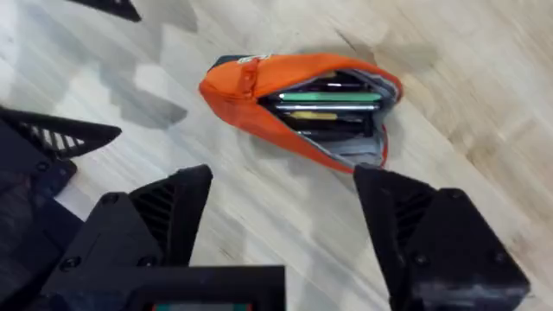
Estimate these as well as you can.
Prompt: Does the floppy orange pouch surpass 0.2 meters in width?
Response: No

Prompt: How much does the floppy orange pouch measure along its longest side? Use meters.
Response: That's around 0.215 meters.

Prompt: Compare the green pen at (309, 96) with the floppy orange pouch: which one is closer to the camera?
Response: Closer: the floppy orange pouch

